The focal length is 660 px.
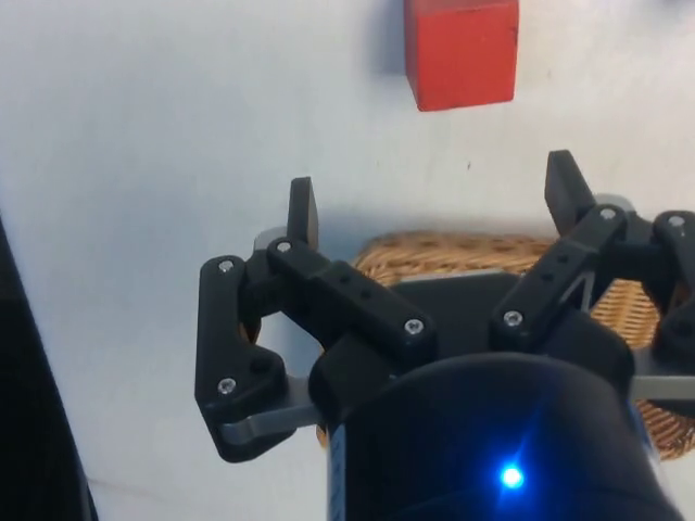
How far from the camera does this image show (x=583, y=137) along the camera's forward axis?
0.41 m

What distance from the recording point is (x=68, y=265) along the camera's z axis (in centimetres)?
44.7

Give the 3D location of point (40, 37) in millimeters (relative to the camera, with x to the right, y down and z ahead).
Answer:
(-164, -125, 354)

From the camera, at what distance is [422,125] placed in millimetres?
396

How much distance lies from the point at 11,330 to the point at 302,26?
304mm

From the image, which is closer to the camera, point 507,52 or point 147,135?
point 507,52

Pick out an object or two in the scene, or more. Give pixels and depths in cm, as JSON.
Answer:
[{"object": "cube", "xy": [462, 51], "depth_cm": 31.9}]

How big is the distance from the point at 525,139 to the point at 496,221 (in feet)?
0.20

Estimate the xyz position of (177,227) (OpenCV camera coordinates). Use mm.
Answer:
(-112, -29, 432)

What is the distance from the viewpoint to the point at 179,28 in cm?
35.5

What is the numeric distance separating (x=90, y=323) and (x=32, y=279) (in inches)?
2.01

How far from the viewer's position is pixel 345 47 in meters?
0.36

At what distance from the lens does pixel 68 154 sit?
39.7 cm

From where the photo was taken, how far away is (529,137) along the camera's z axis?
40.5 centimetres

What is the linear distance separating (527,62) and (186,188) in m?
0.22

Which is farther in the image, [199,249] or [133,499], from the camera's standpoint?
[133,499]

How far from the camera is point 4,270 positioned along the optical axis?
0.45 metres
